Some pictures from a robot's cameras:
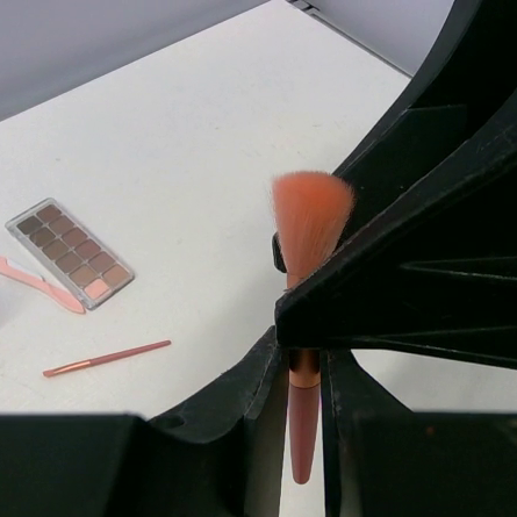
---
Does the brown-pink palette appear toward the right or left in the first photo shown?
left
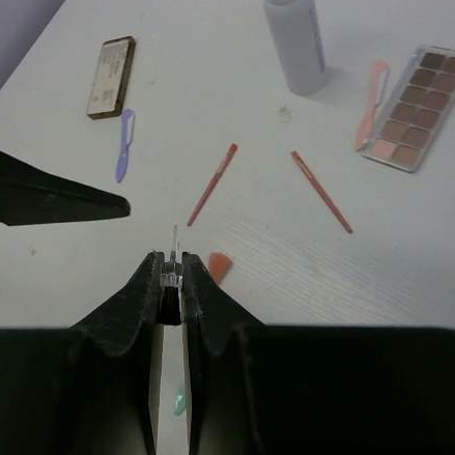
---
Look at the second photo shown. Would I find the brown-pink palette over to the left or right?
right
